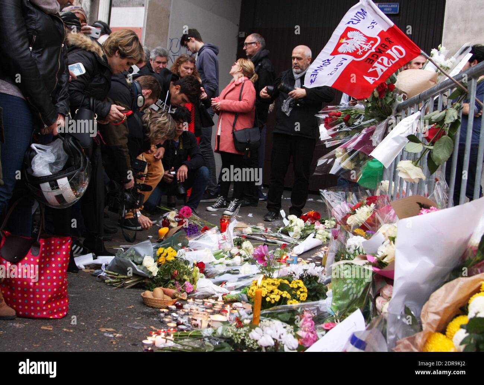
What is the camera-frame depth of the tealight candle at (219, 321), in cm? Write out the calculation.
Edge pixels: (210, 320), (227, 320)
Real span across the line of sight: about 10.0 cm
Span in pixels = 227 - 210 = 17 px
Focal length: about 540 px
Distance from the camera = focal length * real span / span in pixels = 540 * 10.0 / 17 = 317.6 cm
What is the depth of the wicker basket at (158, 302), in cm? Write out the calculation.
Edge pixels: (140, 295), (174, 303)
Real span across the line of sight: about 22.8 cm
Span in pixels = sqrt((174 - 140)^2 + (303 - 295)^2) = 35 px
Distance from the camera = focal length * real span / span in pixels = 540 * 22.8 / 35 = 351.8 cm
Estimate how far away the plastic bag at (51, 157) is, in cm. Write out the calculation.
Edge pixels: (57, 138), (57, 173)
Real span across the line of sight: about 21.9 cm
Span in pixels = 173 - 138 = 35 px
Distance from the camera = focal length * real span / span in pixels = 540 * 21.9 / 35 = 337.9 cm
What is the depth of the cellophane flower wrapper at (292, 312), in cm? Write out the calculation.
Edge pixels: (261, 318), (330, 308)
Real span across the line of sight: about 33.5 cm
Span in pixels = sqrt((330 - 261)^2 + (318 - 308)^2) = 70 px
Distance from the camera = focal length * real span / span in pixels = 540 * 33.5 / 70 = 258.4 cm
